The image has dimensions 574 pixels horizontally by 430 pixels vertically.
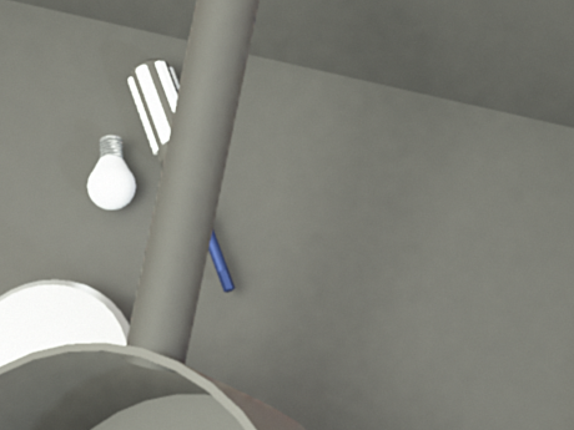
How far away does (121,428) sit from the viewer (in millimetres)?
475

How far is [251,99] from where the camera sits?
0.596m

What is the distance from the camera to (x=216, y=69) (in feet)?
1.257

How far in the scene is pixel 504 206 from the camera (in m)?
0.571

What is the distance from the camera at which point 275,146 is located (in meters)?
0.585

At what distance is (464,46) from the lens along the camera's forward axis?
1.786 feet

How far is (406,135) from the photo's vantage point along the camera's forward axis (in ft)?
1.925

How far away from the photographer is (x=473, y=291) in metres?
0.554

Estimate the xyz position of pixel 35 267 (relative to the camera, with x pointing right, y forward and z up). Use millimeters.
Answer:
(-128, 560, -27)

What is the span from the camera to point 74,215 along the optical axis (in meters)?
0.571

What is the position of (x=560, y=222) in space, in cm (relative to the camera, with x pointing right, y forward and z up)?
(13.7, 56.7, -0.4)
